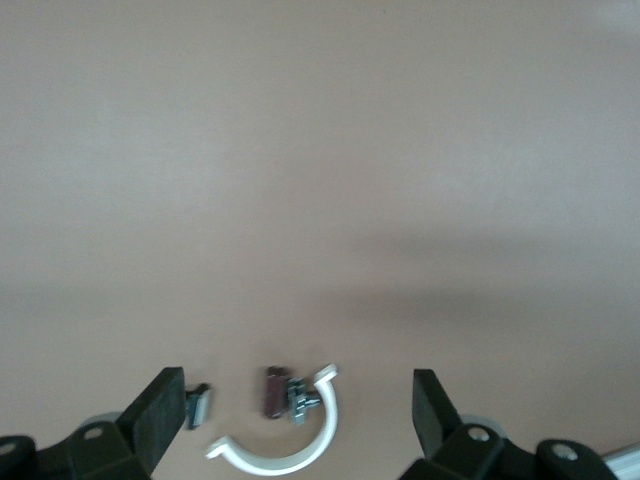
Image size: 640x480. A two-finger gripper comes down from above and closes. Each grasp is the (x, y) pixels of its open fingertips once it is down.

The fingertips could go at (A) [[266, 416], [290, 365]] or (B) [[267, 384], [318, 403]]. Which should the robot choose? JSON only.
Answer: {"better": "A", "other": "too_narrow"}

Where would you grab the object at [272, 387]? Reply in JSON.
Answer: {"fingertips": [[276, 421], [299, 367]]}

